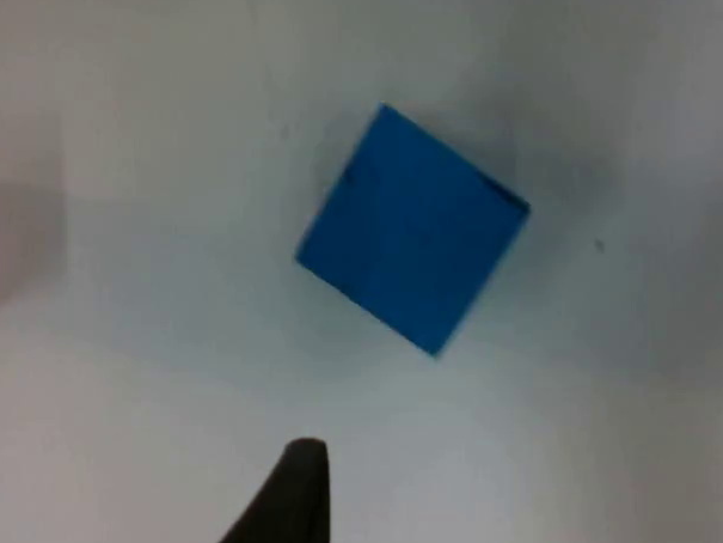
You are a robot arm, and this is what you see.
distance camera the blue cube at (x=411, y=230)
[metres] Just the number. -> 0.212
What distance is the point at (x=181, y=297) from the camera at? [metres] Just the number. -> 0.266
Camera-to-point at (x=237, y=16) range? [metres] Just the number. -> 0.257
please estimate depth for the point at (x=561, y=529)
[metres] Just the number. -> 0.253
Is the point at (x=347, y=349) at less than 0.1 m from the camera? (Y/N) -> N
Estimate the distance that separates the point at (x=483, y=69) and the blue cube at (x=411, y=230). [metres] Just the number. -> 0.071
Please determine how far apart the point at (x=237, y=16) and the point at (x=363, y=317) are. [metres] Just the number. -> 0.114
